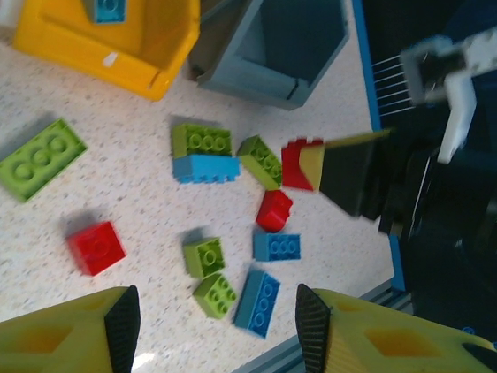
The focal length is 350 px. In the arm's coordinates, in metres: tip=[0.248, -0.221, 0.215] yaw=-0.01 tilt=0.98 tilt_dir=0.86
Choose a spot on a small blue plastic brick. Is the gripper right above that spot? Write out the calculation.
Small blue plastic brick: at (256, 307)
Spot straight below the gripper: (19, 271)
Offset right in the picture ≈ 0.225 m
Offset up in the picture ≈ -0.041 m
Picture right, in the arm's axes = (cos(yaw), sin(yaw)) = (cos(-0.01), sin(-0.01)) = (1.000, -0.010)
Picture up, in the arm's axes = (-sin(yaw), cos(yaw)) = (0.010, 1.000)
Move = offset right × picture right + offset up × picture up = 0.225 × (1.000, -0.010) + (-0.041) × (0.010, 1.000) = (0.225, -0.043) m
Goal = tip + move = (0.248, -0.221) + (0.225, -0.043) = (0.473, -0.264) m
Length of the move = √(0.225² + (-0.043)²) = 0.229 m
Lined up (within 0.02 m)? 0.229 ≥ 0.02, so no
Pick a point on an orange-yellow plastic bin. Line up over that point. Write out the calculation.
Orange-yellow plastic bin: at (167, 15)
Spot straight below the gripper: (19, 271)
Offset right in the picture ≈ 0.080 m
Offset up in the picture ≈ 0.219 m
Picture right, in the arm's axes = (cos(yaw), sin(yaw)) = (cos(-0.01), sin(-0.01)) = (1.000, -0.010)
Picture up, in the arm's axes = (-sin(yaw), cos(yaw)) = (0.010, 1.000)
Move = offset right × picture right + offset up × picture up = 0.080 × (1.000, -0.010) + 0.219 × (0.010, 1.000) = (0.082, 0.218) m
Goal = tip + move = (0.248, -0.221) + (0.082, 0.218) = (0.330, -0.003) m
Length of the move = √(0.082² + 0.218²) = 0.233 m
Lined up to begin with (within 0.02 m)? 0.233 ≥ 0.02, so no
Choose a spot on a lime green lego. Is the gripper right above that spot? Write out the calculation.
Lime green lego: at (28, 170)
Spot straight below the gripper: (19, 271)
Offset right in the picture ≈ -0.005 m, after correcting for the viewing angle (in raw pixels, the point is right of the landing spot)
Offset up in the picture ≈ 0.072 m
Picture right, in the arm's axes = (cos(yaw), sin(yaw)) = (cos(-0.01), sin(-0.01)) = (1.000, -0.010)
Picture up, in the arm's axes = (-sin(yaw), cos(yaw)) = (0.010, 1.000)
Move = offset right × picture right + offset up × picture up = -0.005 × (1.000, -0.010) + 0.072 × (0.010, 1.000) = (-0.004, 0.072) m
Goal = tip + move = (0.248, -0.221) + (-0.004, 0.072) = (0.244, -0.149) m
Length of the move = √((-0.004)² + 0.072²) = 0.072 m
Lined up (within 0.02 m)? 0.072 ≥ 0.02, so no
